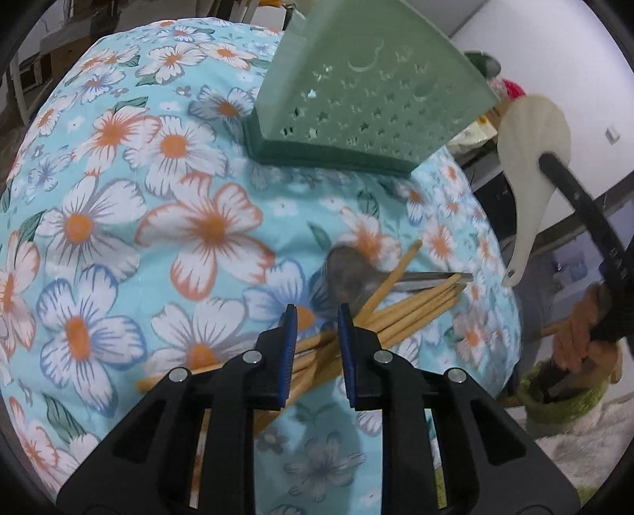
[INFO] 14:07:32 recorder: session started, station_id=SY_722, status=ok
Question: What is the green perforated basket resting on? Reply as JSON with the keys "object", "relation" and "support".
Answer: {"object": "green basket", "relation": "on", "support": "table with a floral cloth"}

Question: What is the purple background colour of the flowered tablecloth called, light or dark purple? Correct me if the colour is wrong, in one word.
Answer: Blue

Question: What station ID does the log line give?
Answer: The station ID in the log line is SY_722.

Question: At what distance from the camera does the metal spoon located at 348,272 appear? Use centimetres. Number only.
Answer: 15.4

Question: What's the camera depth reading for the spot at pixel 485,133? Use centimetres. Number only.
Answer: 100.2

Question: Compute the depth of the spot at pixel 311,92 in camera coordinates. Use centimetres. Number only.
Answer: 12.1

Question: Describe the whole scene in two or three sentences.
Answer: A black two-fingered gripper reaches over a round table covered with a flower-patterned cloth. A bundle of thin wooden sticks lies near the gripper tips beside a metal spoon, and a green basket stands farther back. On the right, a person's hand holds a black handle, and a pale spoon-shaped utensil is visible above it.

